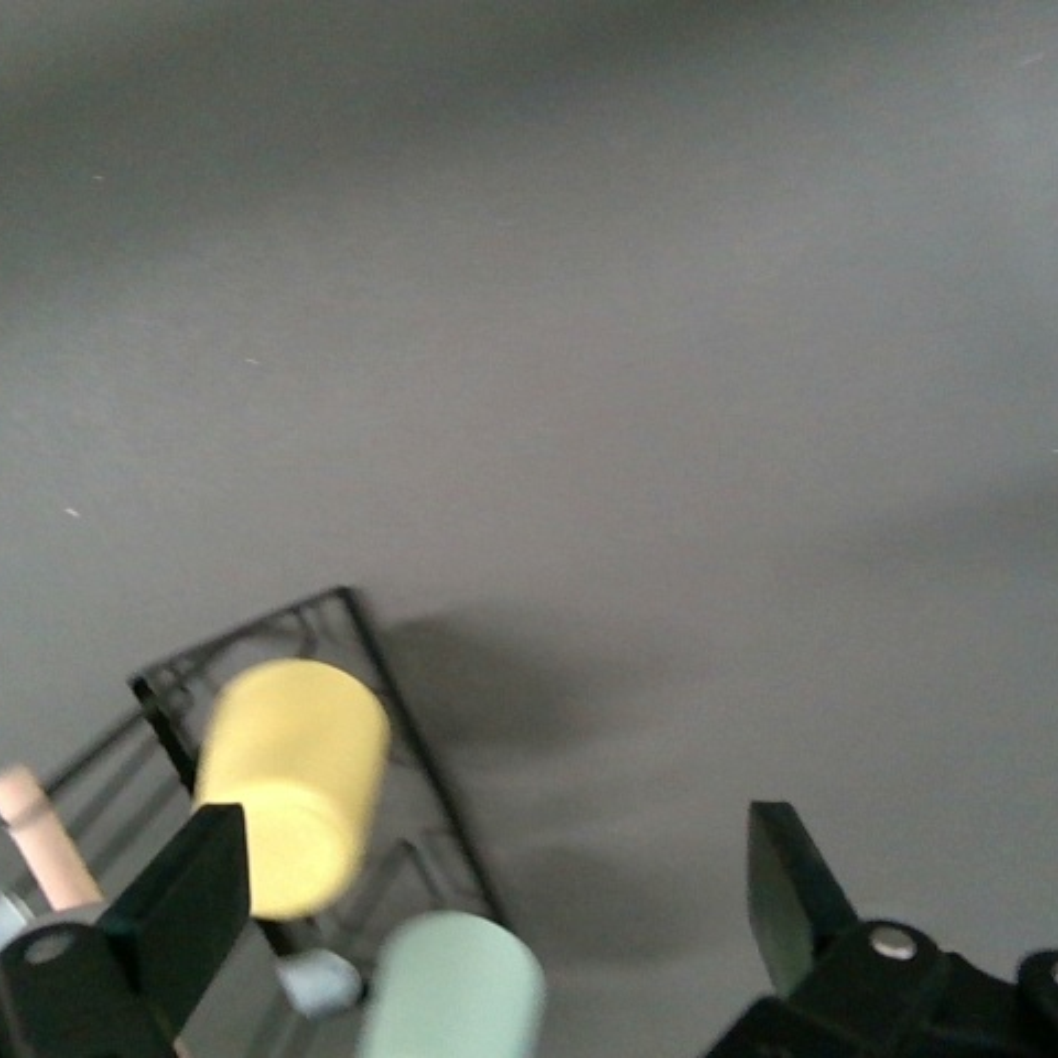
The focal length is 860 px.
How long would a straight line from the yellow cup @ (292, 781) to the rack @ (256, 644) be? Answer: 16.3 centimeters
Give your best guess for how wide the yellow cup @ (292, 781) is. Answer: 6.8 centimeters
How far is the grey-green cup @ (459, 995) from me, looking through this camera? Answer: 35.1 centimeters
What is the maximum extent of the yellow cup @ (292, 781)? Answer: 10.3 centimeters
Depth of the yellow cup @ (292, 781) from the viewer? Answer: 30.3 centimeters
